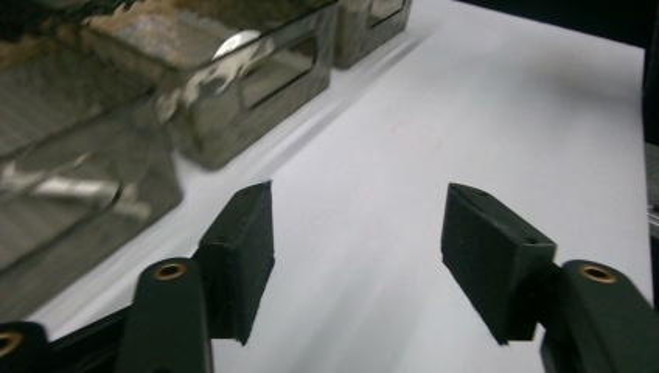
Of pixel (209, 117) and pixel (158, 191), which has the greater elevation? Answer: pixel (209, 117)
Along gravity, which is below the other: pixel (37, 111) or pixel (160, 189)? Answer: pixel (37, 111)
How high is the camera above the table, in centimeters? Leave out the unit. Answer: 17.0
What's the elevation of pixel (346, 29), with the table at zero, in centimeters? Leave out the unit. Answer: 3.9
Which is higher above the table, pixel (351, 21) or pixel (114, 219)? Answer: pixel (351, 21)
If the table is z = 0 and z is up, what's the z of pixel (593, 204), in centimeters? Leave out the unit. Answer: 0.0
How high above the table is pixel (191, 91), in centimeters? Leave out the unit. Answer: 6.3
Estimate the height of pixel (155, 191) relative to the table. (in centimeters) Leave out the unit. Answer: 2.1
